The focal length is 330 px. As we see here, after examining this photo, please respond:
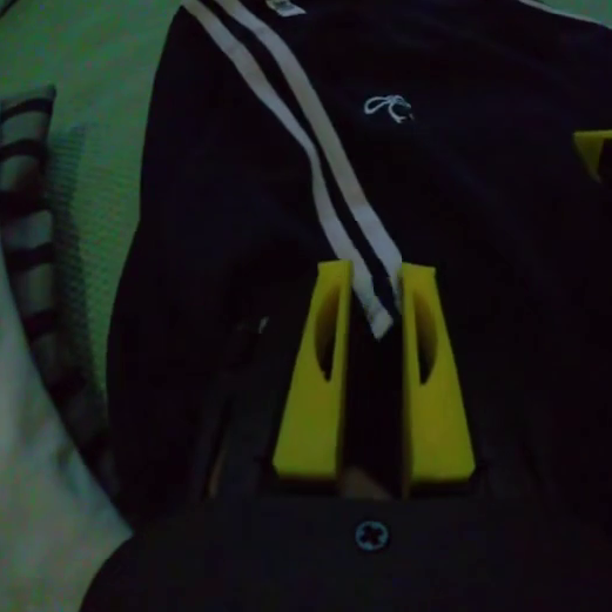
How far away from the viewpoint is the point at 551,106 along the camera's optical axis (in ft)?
0.66

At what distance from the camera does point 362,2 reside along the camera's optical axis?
0.24m

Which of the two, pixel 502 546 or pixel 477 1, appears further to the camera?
pixel 477 1

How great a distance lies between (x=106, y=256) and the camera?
9.56 inches

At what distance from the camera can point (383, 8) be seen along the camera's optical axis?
0.783 ft

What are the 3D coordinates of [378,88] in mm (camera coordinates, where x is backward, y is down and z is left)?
(-225, -173, -51)

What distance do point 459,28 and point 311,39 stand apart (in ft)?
0.49

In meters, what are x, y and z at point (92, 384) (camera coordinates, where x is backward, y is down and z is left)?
(-0.220, 0.058, 0.161)

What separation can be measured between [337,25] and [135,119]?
0.672 ft

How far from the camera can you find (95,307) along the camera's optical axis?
0.24 metres

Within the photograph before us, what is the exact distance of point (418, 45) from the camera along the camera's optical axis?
226 mm

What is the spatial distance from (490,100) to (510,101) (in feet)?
0.06

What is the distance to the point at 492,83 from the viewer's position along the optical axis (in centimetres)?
21.6

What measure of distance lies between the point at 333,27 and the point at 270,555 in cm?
34.4

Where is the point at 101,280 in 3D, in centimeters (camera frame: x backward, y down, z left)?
(-24.0, -1.8, 16.3)

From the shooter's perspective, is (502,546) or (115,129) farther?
(115,129)

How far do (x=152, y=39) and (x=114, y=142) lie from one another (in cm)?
15.7

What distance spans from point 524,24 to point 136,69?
1.400 feet

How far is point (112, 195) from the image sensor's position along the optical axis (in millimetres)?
253

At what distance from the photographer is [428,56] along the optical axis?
22.4 cm
